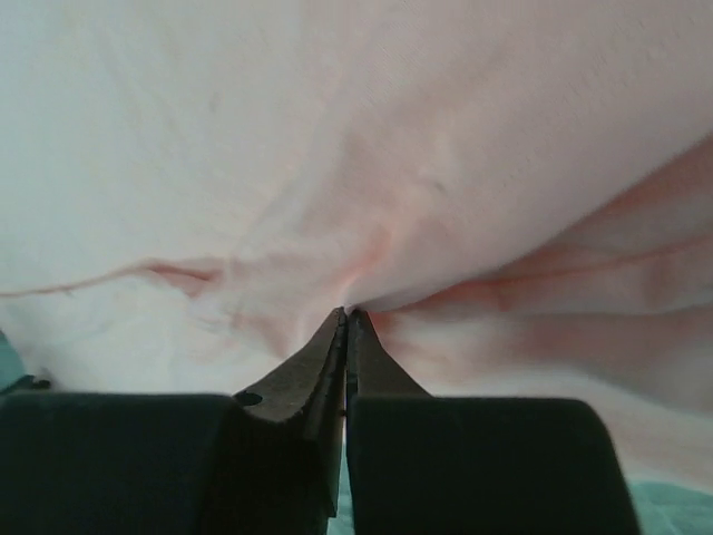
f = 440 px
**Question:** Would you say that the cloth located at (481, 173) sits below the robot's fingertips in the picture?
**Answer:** No

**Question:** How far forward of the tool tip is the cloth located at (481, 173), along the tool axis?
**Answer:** ~2.3 centimetres

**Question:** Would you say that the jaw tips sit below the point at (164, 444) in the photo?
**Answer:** No

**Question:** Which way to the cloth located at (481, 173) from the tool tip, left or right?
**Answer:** Right

